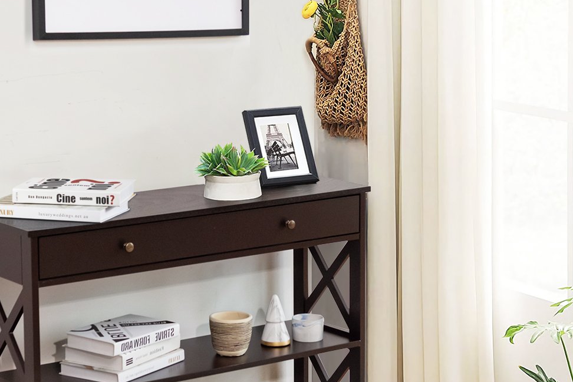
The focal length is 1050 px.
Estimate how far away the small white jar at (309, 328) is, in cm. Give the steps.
Edge pixels: (291, 328), (323, 328)
True size ≈ 9.5 cm
Size in pixels = 323 − 291 = 32 px
Depth = focal length × true size / size in pixels = 1050 × 9.5 / 32 = 311.7 cm
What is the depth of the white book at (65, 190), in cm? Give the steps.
Edge pixels: (12, 190), (134, 193)
True size ≈ 30.0 cm
Size in pixels = √((134 − 12)² + (193 − 190)²) = 122 px
Depth = focal length × true size / size in pixels = 1050 × 30.0 / 122 = 258.2 cm
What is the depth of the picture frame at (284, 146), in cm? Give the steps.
Edge pixels: (271, 108), (289, 185)
True size ≈ 22.9 cm
Size in pixels = √((289 − 271)² + (185 − 108)²) = 79 px
Depth = focal length × true size / size in pixels = 1050 × 22.9 / 79 = 304.4 cm
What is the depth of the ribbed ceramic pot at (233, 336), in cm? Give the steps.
Edge pixels: (230, 310), (230, 357)
True size ≈ 13.0 cm
Size in pixels = 357 − 310 = 47 px
Depth = focal length × true size / size in pixels = 1050 × 13.0 / 47 = 290.4 cm
